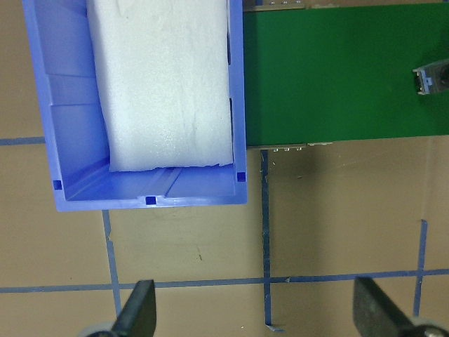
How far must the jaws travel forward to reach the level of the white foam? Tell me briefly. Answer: Looks like 265 millimeters.
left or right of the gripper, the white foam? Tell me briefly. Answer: Confirmed: left.
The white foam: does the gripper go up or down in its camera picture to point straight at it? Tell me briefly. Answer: Up, as the camera sees it.
